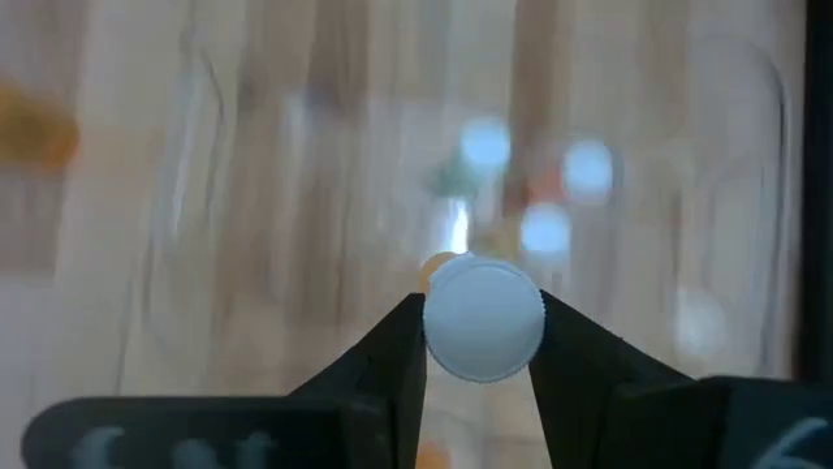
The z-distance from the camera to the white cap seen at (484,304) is 9.3 cm.
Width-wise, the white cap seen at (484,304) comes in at 2.5 cm.
